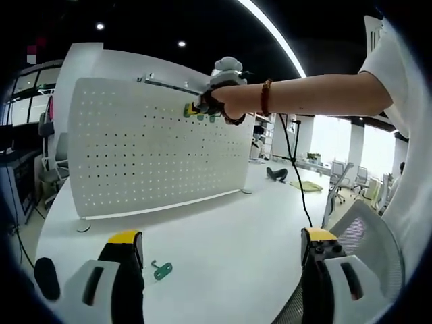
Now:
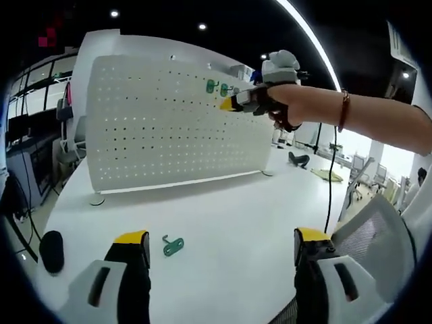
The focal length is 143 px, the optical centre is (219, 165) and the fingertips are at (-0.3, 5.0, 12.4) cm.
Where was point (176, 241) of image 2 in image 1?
[165, 266]
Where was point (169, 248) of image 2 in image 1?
[159, 272]
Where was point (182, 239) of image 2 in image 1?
[170, 264]
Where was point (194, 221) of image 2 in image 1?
[179, 245]
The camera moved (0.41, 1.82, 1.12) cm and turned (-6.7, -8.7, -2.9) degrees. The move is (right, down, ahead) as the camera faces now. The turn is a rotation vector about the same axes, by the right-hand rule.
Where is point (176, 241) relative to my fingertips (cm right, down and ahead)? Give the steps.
Match in image 1: (165, 266)
Lens distortion: too large to triangulate
Depth ≈ 21.4 cm
Right of the camera ≈ -7.3 cm
Down from the camera ≈ 13.1 cm
Offset = (right, down, depth) - fingertips = (-7.3, 13.1, 21.4) - (-0.3, 5.0, 12.4) = (-7.0, 8.1, 9.0) cm
Between the fingers? no
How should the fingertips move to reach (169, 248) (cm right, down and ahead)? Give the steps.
Match in image 1: (159, 272)
Lens distortion: too large to triangulate
Depth ≈ 20.0 cm
Right of the camera ≈ -8.3 cm
Down from the camera ≈ 13.8 cm
Offset = (right, down, depth) - fingertips = (-8.3, 13.8, 20.0) - (-0.3, 5.0, 12.4) = (-8.0, 8.8, 7.6) cm
Between the fingers? no
